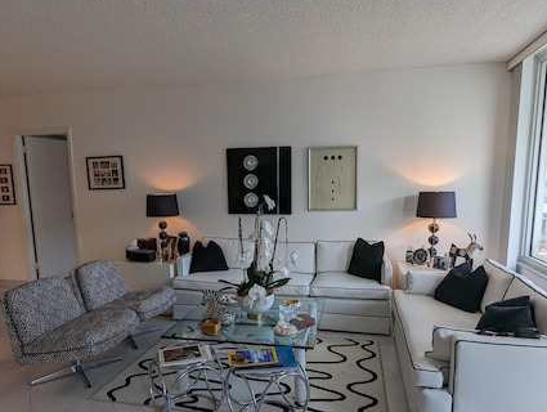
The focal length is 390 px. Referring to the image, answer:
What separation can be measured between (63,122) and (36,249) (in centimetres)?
178

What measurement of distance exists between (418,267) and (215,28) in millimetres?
2720

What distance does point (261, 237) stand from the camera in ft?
8.76

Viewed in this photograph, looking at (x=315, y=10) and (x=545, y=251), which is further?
(x=545, y=251)

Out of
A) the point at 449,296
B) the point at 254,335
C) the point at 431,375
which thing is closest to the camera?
the point at 431,375

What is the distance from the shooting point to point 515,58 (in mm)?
3721

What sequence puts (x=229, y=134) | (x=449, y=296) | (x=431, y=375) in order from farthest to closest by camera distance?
(x=229, y=134)
(x=449, y=296)
(x=431, y=375)

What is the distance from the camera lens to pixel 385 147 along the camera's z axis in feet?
13.8

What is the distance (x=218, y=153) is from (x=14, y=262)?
11.1 feet

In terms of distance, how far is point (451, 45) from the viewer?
344 centimetres

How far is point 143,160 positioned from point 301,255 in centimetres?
228

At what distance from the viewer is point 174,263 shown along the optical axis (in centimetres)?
413

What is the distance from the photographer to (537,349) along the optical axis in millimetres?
1820

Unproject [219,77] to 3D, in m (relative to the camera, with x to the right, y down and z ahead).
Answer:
(-0.59, -1.37, 4.32)

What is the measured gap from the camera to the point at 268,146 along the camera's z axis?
14.6ft

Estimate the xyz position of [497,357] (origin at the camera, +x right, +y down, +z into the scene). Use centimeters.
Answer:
(110, 75, 185)

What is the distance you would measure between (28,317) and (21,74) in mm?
2655

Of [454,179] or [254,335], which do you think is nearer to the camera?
[254,335]

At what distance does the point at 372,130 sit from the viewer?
4238 millimetres

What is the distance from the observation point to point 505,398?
187 cm

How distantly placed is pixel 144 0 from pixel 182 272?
8.38 ft

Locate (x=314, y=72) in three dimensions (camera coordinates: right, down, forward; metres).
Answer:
(0.43, -1.38, 4.19)

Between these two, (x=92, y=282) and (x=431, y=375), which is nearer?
(x=431, y=375)
